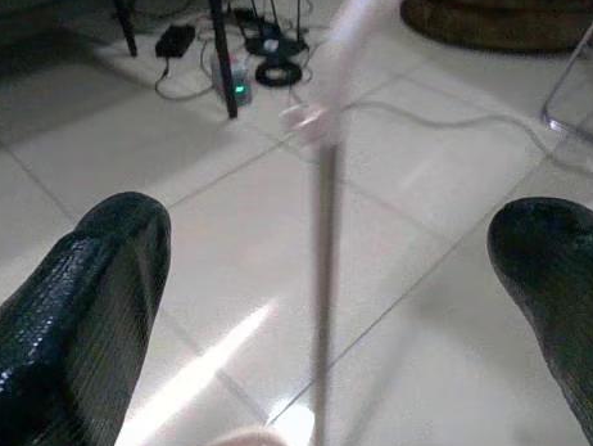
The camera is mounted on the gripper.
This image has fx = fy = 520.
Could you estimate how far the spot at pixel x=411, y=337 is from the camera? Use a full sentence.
The distance between the camera and the spot at pixel x=411, y=337 comes out to 946 millimetres.
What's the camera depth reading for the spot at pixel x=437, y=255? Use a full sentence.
The distance from the camera to the spot at pixel x=437, y=255 is 1080 millimetres.
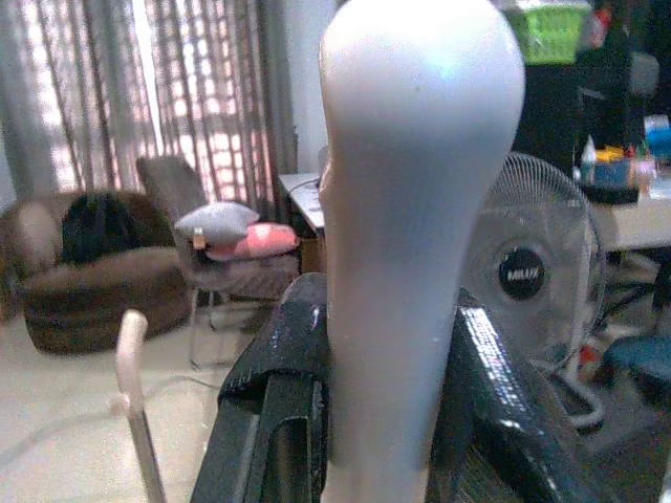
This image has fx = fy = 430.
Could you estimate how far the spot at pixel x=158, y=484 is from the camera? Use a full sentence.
The distance between the camera and the spot at pixel x=158, y=484 comes out to 496 millimetres.
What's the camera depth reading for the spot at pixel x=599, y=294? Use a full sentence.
The distance from the camera to the spot at pixel x=599, y=294 is 864 millimetres.
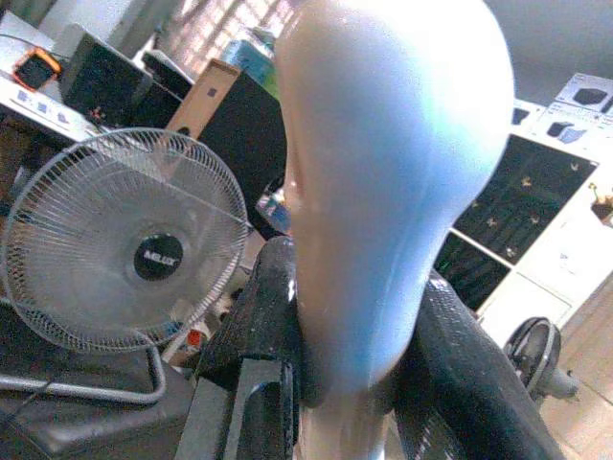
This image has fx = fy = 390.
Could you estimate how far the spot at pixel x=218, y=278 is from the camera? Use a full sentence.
The distance between the camera and the spot at pixel x=218, y=278 comes out to 916 millimetres.
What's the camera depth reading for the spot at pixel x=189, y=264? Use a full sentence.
The distance from the camera to the spot at pixel x=189, y=264 is 832 millimetres.
